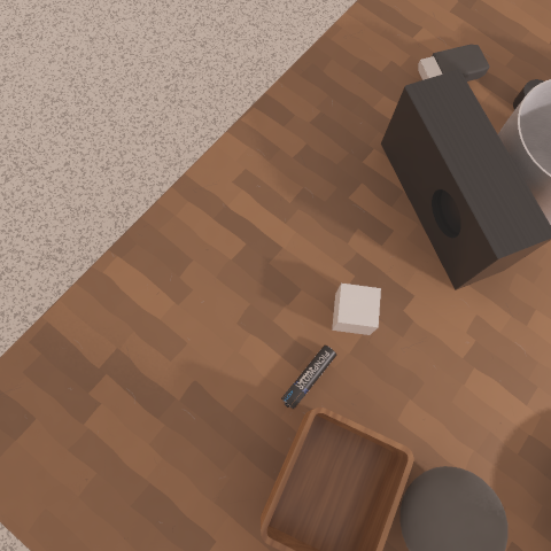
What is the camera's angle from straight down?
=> 18°
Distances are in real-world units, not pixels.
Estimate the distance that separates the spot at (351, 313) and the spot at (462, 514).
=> 12.3 centimetres
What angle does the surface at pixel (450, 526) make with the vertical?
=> 67°
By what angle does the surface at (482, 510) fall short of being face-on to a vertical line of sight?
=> 25°
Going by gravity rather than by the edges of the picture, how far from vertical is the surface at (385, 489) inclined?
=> 1°
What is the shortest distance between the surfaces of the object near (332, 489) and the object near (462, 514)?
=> 0.5 centimetres
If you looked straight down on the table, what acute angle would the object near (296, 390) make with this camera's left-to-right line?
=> 50°
